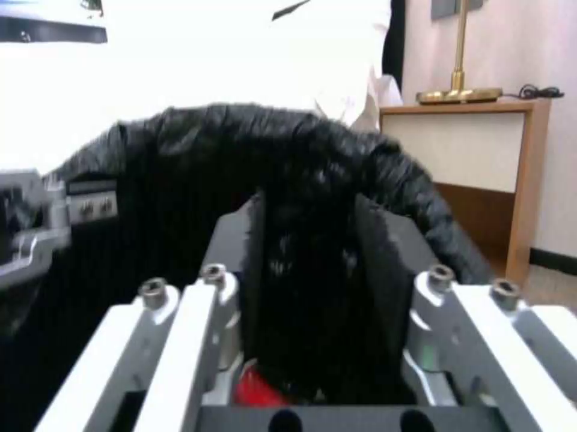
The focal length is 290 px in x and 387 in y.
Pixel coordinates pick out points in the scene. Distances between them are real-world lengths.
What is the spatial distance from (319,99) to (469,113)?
389mm

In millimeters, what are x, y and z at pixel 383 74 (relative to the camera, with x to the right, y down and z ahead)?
(397, -452, 1225)

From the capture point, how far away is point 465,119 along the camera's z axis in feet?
2.50

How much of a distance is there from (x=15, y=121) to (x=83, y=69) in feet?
0.34

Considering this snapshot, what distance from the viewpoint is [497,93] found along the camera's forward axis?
2.658 ft

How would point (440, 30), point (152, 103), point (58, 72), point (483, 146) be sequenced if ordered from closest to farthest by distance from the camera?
1. point (58, 72)
2. point (152, 103)
3. point (483, 146)
4. point (440, 30)

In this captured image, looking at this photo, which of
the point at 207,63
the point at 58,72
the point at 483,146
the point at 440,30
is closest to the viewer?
the point at 58,72

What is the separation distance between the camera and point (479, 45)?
1.05 m

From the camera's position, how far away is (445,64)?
1.13 m

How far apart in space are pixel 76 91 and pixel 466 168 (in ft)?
2.84

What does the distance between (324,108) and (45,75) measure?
1.916ft

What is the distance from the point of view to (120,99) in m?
0.45

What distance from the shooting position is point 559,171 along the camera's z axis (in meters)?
0.95

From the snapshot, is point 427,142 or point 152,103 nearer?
point 152,103

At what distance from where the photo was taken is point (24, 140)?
37.4cm

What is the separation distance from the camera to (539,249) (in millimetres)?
1014

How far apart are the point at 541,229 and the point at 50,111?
4.426ft

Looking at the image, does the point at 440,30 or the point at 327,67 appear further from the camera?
the point at 440,30

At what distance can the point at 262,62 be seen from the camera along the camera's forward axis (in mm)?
712

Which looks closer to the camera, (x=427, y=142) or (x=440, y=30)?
(x=427, y=142)

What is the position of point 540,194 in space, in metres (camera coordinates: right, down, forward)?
(0.855, -0.057, 0.988)

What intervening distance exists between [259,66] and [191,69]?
18.9 centimetres

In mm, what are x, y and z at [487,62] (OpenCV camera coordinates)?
(710, -415, 1038)
